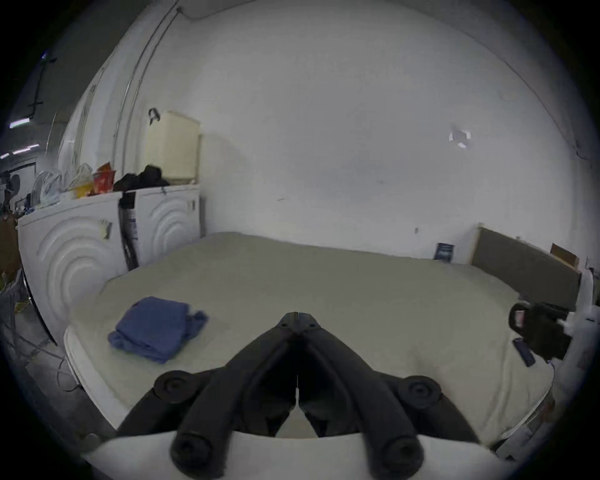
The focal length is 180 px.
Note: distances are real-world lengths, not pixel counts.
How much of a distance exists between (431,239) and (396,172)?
0.557 meters

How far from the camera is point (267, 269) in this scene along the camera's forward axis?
742 mm

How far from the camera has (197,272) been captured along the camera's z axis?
63.5cm

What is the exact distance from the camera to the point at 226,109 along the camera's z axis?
3.453 ft

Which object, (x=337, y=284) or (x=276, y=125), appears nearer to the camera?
(x=337, y=284)

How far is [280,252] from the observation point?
97.2 cm

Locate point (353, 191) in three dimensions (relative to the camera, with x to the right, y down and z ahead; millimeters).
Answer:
(347, -319, 1090)

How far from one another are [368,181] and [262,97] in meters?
0.974

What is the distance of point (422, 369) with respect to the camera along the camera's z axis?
273 millimetres

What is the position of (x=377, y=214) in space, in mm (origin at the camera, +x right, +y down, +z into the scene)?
(514, -173, 1102)

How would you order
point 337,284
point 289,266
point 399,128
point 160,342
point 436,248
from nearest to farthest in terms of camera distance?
point 160,342, point 337,284, point 289,266, point 399,128, point 436,248

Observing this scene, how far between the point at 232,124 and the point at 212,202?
0.630 meters

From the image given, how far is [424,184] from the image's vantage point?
0.989 m

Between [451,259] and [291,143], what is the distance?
149.7cm

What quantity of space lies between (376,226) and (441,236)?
1.814 feet

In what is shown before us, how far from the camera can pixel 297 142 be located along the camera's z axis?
106.0 centimetres

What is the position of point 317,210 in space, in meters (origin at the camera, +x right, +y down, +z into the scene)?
(0.112, -0.203, 1.158)

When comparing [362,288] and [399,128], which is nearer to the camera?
[362,288]

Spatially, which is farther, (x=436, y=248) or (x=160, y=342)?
(x=436, y=248)

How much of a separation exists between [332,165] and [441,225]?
911 millimetres

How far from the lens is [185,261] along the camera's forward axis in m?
0.714

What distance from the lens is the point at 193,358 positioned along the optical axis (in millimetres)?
276

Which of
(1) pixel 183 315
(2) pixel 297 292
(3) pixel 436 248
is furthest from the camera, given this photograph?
(3) pixel 436 248
